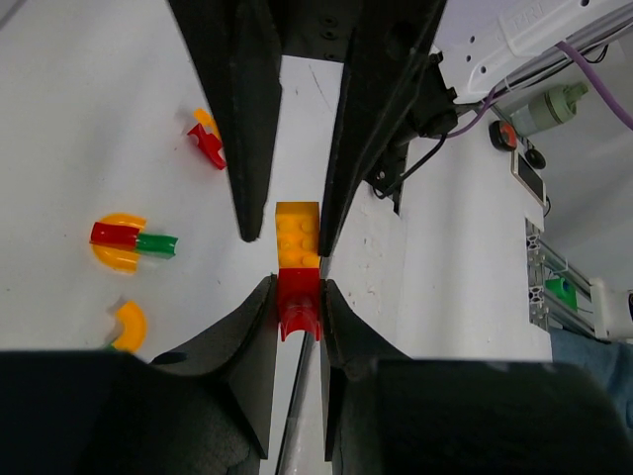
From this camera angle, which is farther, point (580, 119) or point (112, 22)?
point (580, 119)

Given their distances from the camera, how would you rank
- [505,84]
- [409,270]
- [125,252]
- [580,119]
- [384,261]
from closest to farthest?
[125,252], [384,261], [409,270], [505,84], [580,119]

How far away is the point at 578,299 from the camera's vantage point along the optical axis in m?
0.932

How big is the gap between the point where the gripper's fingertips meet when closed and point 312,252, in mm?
15

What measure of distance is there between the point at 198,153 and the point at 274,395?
37.2cm

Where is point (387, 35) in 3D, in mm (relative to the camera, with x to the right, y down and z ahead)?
(18, -50, 95)

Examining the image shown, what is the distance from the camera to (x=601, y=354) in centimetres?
88.9

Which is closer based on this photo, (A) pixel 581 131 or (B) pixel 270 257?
(B) pixel 270 257

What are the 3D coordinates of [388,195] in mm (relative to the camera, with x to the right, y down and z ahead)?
(105, -64, 555)

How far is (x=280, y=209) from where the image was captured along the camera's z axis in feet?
0.458

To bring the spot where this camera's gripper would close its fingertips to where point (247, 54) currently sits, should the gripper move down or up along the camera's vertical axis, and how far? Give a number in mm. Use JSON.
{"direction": "up", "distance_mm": 69}

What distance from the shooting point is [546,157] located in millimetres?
1128

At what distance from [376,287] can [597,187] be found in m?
1.092

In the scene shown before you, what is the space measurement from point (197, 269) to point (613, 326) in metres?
0.984

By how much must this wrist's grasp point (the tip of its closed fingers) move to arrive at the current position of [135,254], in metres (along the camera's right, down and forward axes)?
(-0.146, -0.005, 0.175)

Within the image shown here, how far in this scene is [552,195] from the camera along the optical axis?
1.273m

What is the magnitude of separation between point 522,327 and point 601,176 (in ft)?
2.387

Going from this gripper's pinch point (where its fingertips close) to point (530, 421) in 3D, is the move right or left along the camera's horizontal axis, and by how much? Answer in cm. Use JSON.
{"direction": "right", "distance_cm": 2.3}

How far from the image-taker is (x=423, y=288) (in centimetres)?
58.7

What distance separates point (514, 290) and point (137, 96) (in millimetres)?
722

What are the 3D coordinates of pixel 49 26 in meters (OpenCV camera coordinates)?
(-0.231, -0.186, 0.333)

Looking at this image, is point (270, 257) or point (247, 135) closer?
point (247, 135)

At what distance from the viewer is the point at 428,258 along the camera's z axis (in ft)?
2.011

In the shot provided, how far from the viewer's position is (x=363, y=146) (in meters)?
0.116

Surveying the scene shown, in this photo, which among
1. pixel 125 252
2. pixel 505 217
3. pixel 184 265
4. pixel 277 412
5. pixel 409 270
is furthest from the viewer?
pixel 505 217

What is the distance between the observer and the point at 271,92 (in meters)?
0.129

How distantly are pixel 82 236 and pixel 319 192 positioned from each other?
26.9 centimetres
